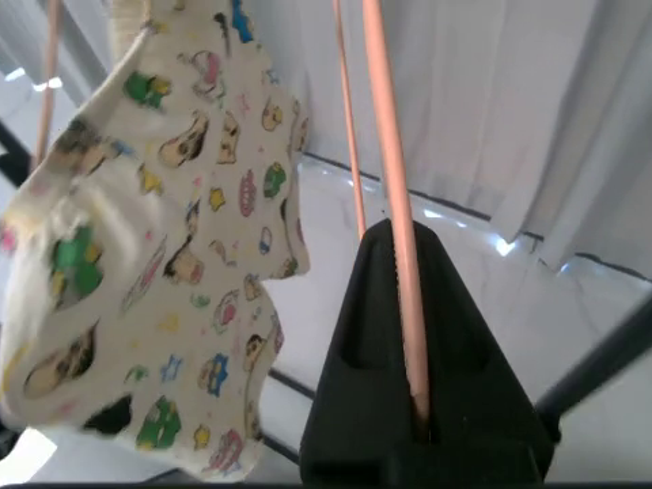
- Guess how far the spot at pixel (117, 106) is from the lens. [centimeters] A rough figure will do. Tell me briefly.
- 30 cm.
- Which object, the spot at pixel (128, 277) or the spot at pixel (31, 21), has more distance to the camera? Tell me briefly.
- The spot at pixel (31, 21), by depth.
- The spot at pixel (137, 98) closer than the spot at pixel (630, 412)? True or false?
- True.
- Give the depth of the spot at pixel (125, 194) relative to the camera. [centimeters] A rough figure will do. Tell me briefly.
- Close to 30 cm.
